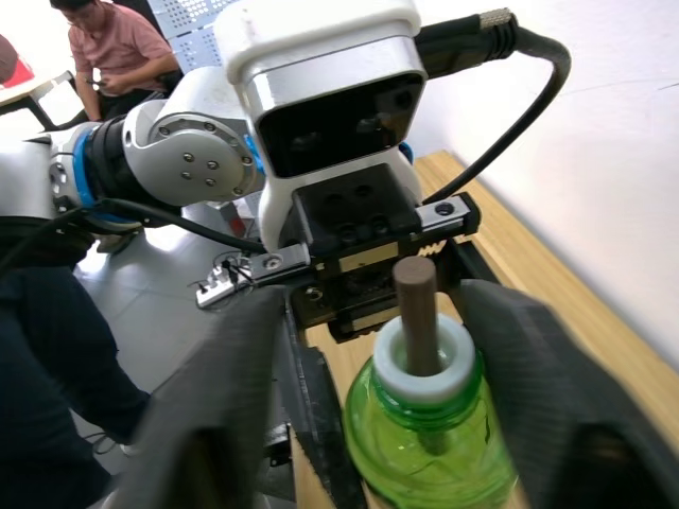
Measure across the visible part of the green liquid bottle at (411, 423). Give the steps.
True size ≈ 3.3 cm
Endpoints: (347, 443), (490, 400)
Apparent size = sqrt((490 - 347)^2 + (443 - 400)^2) = 149 px
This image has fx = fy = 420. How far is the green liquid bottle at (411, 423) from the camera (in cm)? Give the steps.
Depth = focal length * true size / apparent size = 420 * 3.3 / 149 = 9.3 cm
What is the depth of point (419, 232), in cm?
12.5
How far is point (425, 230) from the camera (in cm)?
12.5
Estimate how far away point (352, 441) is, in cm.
9.4
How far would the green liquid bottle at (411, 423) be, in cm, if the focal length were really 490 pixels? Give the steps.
Depth = focal length * true size / apparent size = 490 * 3.3 / 149 = 10.9 cm
